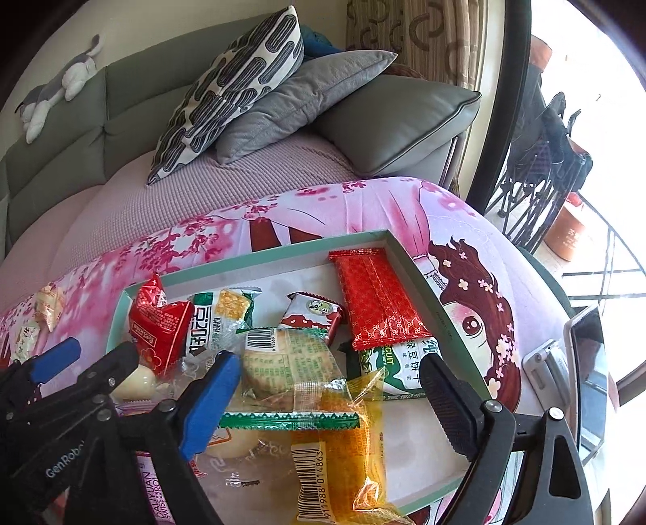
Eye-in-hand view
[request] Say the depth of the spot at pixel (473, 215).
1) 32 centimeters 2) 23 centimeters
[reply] 1) 32 centimeters
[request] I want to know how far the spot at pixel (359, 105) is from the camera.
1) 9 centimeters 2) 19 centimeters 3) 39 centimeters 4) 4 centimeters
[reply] 3) 39 centimeters
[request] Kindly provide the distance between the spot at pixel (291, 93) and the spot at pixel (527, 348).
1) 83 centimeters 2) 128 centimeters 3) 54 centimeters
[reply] 3) 54 centimeters
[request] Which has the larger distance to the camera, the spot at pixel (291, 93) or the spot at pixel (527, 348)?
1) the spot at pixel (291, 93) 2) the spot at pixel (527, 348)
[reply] 1) the spot at pixel (291, 93)
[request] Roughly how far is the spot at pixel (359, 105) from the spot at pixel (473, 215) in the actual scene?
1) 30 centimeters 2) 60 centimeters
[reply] 1) 30 centimeters
